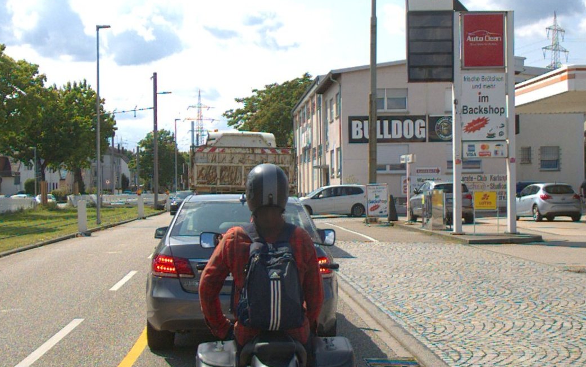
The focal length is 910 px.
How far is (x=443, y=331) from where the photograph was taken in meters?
9.70

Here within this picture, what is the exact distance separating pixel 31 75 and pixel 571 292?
50794 millimetres

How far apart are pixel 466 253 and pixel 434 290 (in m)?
6.52

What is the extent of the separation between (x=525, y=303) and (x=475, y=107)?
48.8ft

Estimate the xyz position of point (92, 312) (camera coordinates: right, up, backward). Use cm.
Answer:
(-253, -155, -1134)

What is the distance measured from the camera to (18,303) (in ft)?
40.8

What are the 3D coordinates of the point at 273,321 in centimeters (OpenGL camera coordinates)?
(-10, -66, -452)

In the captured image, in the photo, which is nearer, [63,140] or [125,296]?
[125,296]

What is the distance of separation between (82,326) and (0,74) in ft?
166

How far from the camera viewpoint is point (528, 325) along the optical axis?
998cm

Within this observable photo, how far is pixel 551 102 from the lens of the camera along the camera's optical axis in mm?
33618

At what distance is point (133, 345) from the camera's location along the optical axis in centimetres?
899

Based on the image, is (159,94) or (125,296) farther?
(159,94)

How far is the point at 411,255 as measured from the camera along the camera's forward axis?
1975 centimetres

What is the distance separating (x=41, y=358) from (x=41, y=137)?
221 feet

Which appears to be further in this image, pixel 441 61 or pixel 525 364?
pixel 441 61

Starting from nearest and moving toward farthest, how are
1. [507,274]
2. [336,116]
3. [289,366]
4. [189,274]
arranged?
[289,366]
[189,274]
[507,274]
[336,116]

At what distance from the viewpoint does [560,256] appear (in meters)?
19.0

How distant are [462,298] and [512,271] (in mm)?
3627

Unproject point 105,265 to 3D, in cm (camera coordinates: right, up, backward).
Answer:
(-380, -158, -1826)

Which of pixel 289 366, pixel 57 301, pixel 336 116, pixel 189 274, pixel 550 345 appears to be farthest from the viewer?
pixel 336 116

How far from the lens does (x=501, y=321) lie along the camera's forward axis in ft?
33.6

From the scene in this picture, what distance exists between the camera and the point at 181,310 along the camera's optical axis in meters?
7.77
